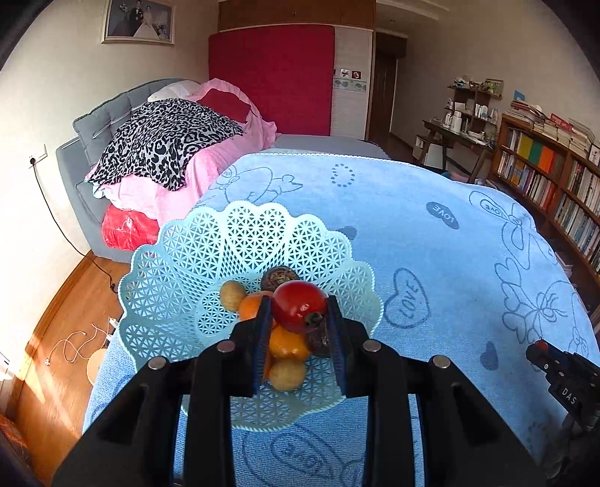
- distance camera to the spot at [140, 219]: 1031 mm
- distant one of the spot at [352, 104], the spot at [190, 273]: The spot at [352, 104]
- which nearer the spot at [432, 149] or the spot at [140, 210]: The spot at [140, 210]
- the spot at [206, 118] distance from lens: 1109 mm
- viewer distance to the spot at [121, 144]: 1006 mm
